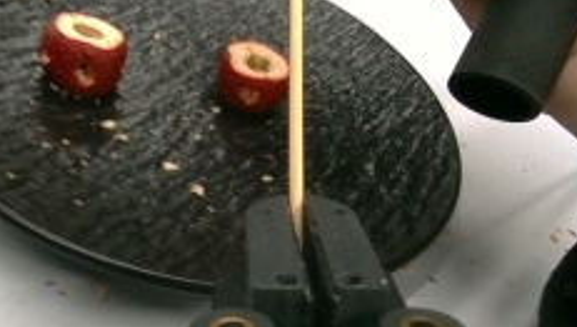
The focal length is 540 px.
In camera coordinates, the plate located at (21, 163) has a depth of 15.1 centimetres.
The segment joining the plate located at (21, 163) and the spot at (375, 106) has a length of 15.0 centimetres.
The depth of the spot at (48, 36) is 18.0 centimetres.
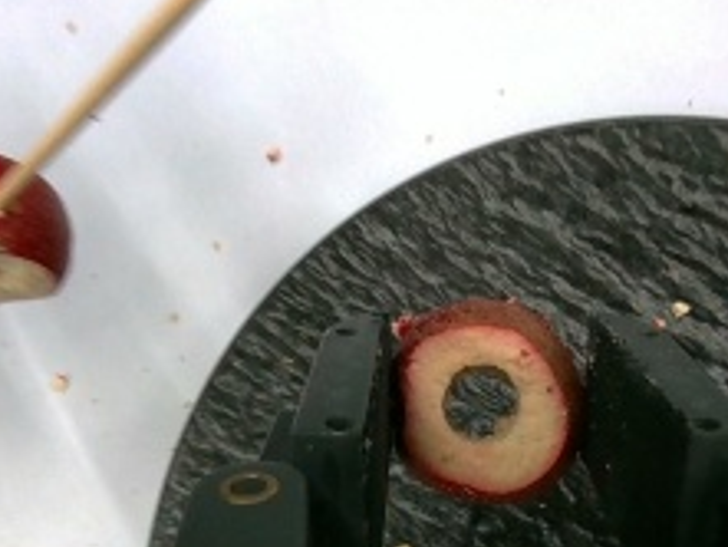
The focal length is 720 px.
In camera coordinates, the spot at (502, 341) has a depth of 8.2 centimetres.
The segment joining the spot at (301, 169) and the spot at (502, 341) has a length of 14.2 centimetres.
The depth of the spot at (462, 172) is 16.9 centimetres.
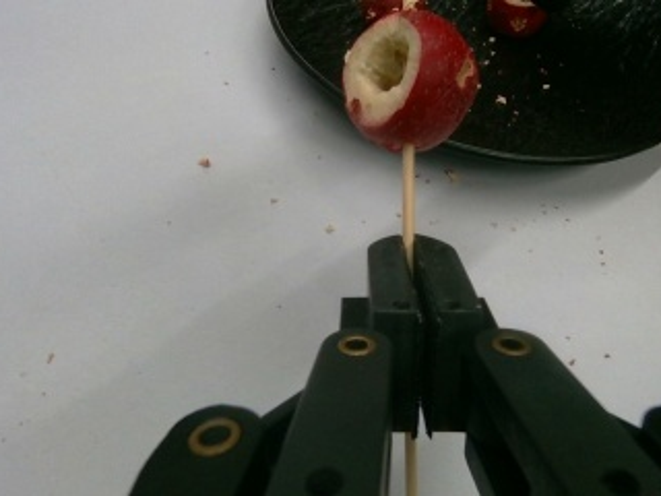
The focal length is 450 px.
In camera coordinates, the thin bamboo skewer located at (407, 201) has a depth of 10.4 centimetres.
The segment joining the spot at (133, 77) and the thin bamboo skewer located at (407, 201) has a length of 15.6 centimetres.
The depth of the spot at (7, 52) is 20.5 centimetres.
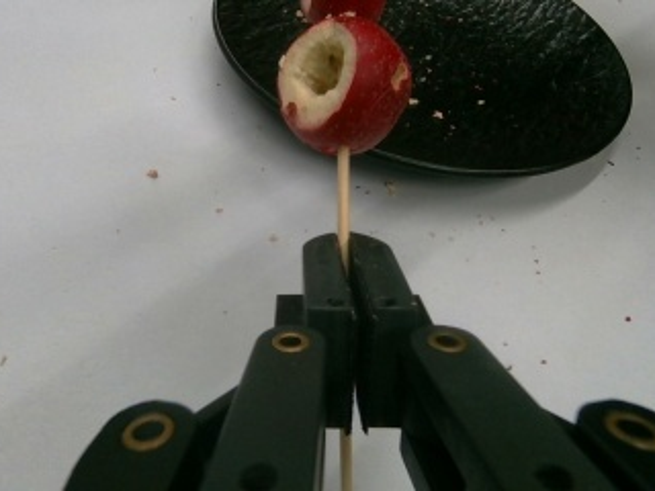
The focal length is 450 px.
In camera coordinates, the black plate located at (516, 93) has a depth of 22.5 centimetres.
The segment joining the spot at (187, 244) and the black plate located at (516, 93) has a length of 17.6 centimetres.
The depth of the spot at (451, 150) is 18.3 centimetres.
